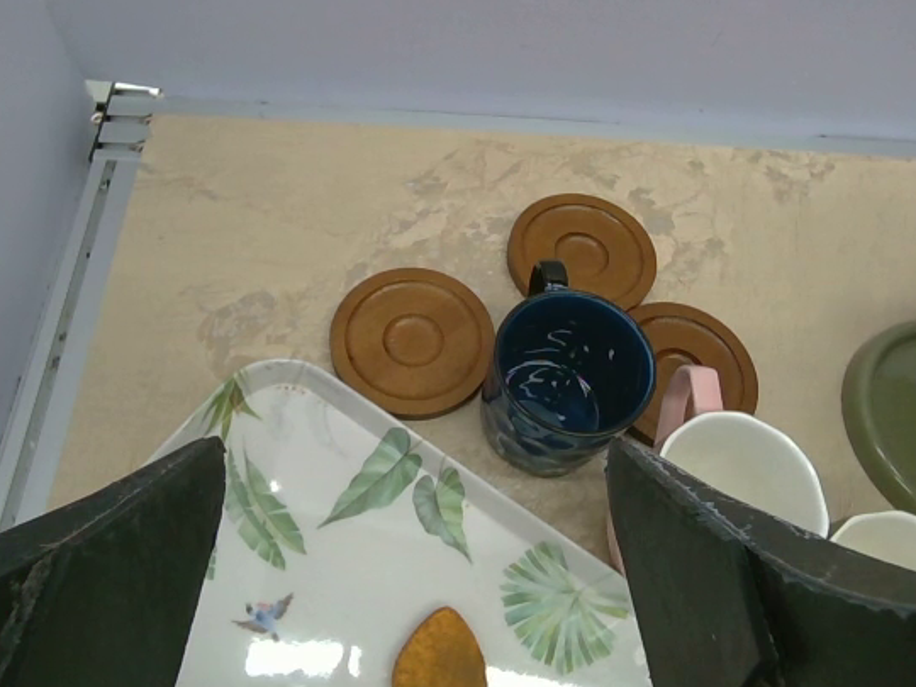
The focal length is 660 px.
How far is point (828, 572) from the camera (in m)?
0.075
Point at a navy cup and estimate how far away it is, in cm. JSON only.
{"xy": [569, 382], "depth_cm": 41.7}
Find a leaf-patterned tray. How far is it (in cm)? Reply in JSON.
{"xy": [355, 530], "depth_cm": 38.3}
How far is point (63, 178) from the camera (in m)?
0.501
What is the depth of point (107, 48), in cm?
51.8
